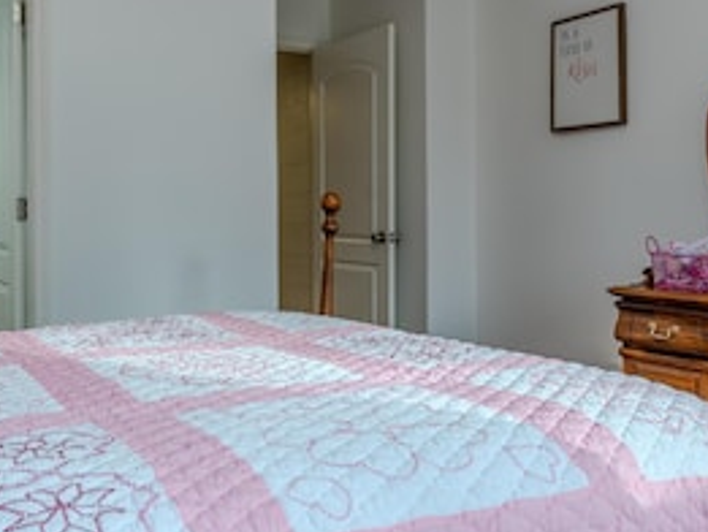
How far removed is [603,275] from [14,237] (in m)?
2.39

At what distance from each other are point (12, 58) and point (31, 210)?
0.62 metres

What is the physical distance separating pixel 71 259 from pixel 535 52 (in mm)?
2264

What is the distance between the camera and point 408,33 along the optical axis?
4.35 metres

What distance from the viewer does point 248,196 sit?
3.52 meters

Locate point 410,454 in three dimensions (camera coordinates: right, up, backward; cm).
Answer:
(6, -21, -97)

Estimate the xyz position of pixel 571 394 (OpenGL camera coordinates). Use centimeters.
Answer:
(30, -18, -124)

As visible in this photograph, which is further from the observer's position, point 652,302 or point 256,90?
point 256,90

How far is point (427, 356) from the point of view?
1527 mm

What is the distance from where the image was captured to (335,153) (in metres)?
4.84

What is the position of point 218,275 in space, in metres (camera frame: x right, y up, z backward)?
(-0.56, -0.03, -3.47)

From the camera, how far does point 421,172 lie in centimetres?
428

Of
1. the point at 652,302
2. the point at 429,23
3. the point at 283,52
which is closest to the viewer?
the point at 652,302

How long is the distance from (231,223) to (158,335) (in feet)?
5.48

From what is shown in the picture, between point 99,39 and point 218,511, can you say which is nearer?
point 218,511

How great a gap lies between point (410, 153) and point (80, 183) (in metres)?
1.81

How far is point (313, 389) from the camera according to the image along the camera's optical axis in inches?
48.6

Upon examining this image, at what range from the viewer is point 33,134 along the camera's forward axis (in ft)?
10.1

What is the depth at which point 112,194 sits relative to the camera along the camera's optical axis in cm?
323

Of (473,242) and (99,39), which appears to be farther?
(473,242)

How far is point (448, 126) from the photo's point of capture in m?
4.28

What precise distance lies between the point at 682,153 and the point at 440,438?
2641 millimetres

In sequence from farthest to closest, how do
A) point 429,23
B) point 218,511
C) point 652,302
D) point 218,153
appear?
point 429,23 > point 218,153 > point 652,302 > point 218,511
